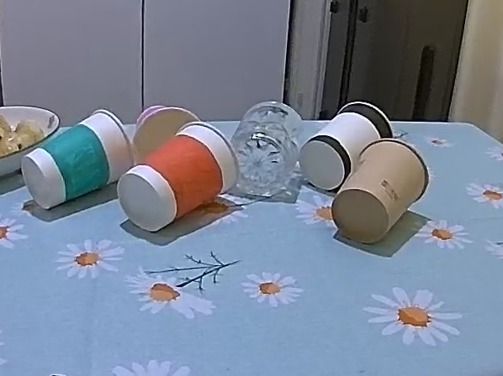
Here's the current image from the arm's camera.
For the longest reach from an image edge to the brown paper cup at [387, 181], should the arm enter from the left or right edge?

Left.

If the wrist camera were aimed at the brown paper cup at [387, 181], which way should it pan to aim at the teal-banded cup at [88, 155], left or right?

Left.

